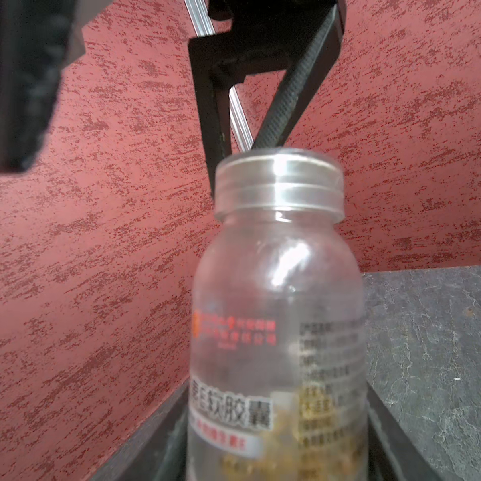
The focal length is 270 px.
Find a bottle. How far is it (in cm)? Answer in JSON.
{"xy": [277, 405], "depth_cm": 5.6}
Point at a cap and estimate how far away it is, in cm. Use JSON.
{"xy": [280, 179], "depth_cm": 6.7}
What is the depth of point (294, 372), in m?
0.06
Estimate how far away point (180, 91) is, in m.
0.63
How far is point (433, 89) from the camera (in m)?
0.50
